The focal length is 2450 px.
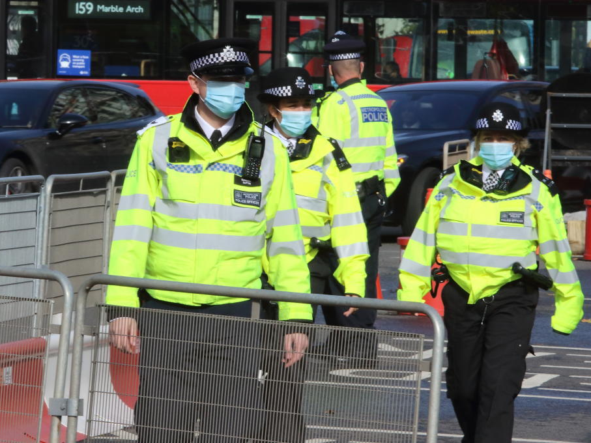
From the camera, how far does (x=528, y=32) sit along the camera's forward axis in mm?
39153

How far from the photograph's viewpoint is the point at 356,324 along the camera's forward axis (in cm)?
1544

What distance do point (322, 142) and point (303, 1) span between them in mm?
26623

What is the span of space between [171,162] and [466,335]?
2865 millimetres

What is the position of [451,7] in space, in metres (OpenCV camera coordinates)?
(2.49, -3.40, 38.94)

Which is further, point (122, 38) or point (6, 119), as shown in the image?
point (122, 38)

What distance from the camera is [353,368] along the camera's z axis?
7742mm

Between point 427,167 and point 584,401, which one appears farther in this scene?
point 427,167

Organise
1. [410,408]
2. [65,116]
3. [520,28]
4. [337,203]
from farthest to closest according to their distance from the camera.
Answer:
1. [520,28]
2. [65,116]
3. [337,203]
4. [410,408]

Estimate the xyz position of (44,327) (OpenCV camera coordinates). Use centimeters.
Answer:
(-93, 39, 906)

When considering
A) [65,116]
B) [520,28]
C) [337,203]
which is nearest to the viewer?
[337,203]

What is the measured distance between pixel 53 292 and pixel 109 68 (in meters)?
27.4

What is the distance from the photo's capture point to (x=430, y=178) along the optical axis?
2959 cm

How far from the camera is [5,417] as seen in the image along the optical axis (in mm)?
9095

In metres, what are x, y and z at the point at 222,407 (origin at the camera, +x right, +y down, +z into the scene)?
(-0.24, 0.61, 8.09)

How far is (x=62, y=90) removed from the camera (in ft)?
95.8

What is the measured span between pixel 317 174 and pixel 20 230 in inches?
67.1

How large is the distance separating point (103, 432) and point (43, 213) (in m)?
5.45

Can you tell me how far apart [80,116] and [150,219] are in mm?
19300

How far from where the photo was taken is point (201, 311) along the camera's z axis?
866 centimetres

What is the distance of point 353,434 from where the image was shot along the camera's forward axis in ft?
25.5

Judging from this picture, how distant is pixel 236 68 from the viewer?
9.15m

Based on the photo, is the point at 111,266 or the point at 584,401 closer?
the point at 111,266
